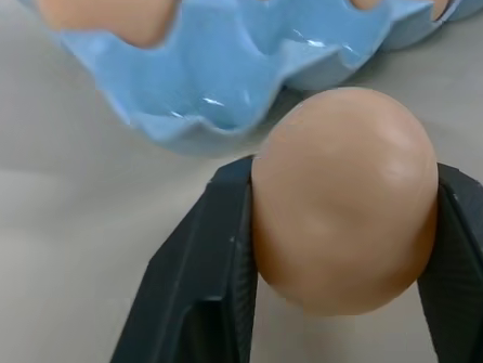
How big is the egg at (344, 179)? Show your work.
Real span ≈ 4.3 cm
Edges: (344, 88), (344, 314)
Span in the image = 314 - 88 = 226 px
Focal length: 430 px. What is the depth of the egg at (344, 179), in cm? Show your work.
Distance from the camera = focal length · real span / span in the image = 430 · 4.3 / 226 = 8.2 cm
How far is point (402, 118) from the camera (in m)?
0.082
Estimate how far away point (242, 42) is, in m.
0.149
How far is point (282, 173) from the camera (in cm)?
7.8
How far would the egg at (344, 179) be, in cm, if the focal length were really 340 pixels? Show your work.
Distance from the camera = focal length · real span / span in the image = 340 · 4.3 / 226 = 6.5 cm
